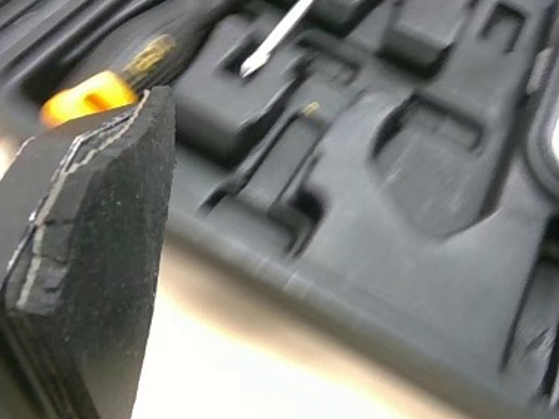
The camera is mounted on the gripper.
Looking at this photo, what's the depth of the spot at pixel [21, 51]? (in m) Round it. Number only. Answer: 0.17
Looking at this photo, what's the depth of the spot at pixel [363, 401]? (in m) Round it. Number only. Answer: 0.16
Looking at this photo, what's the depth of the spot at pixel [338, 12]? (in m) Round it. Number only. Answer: 0.21
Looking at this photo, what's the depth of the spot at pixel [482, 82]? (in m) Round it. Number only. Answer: 0.21
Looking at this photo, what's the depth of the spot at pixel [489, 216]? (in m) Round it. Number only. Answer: 0.17
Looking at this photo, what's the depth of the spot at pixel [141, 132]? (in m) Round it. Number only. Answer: 0.08
